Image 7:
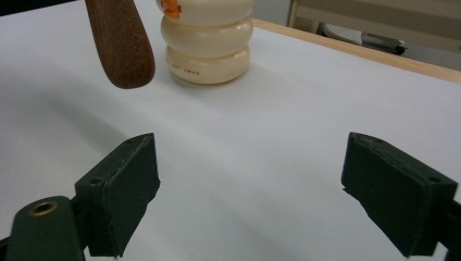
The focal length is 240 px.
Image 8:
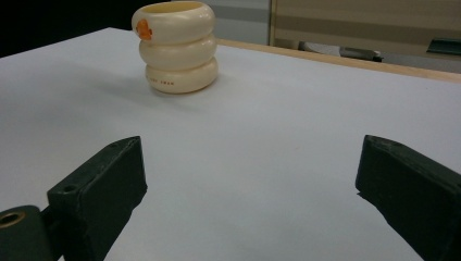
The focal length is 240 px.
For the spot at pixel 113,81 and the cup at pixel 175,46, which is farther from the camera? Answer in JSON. {"answer": "spot at pixel 113,81"}
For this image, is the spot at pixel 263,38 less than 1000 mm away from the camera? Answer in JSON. {"answer": false}
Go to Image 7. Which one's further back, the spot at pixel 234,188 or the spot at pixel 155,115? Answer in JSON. {"answer": "spot at pixel 155,115"}
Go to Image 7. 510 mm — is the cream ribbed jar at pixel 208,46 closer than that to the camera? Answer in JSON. {"answer": true}
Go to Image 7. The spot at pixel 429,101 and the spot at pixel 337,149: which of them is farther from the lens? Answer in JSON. {"answer": "spot at pixel 429,101"}
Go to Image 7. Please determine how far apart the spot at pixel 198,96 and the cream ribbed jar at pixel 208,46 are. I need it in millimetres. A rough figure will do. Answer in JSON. {"answer_mm": 54}
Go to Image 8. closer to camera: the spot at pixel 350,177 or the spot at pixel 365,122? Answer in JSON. {"answer": "spot at pixel 350,177"}
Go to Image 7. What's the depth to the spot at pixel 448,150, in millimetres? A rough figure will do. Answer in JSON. {"answer_mm": 207}
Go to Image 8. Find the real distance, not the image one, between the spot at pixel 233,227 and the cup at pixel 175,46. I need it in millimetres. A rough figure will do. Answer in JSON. {"answer_mm": 214}
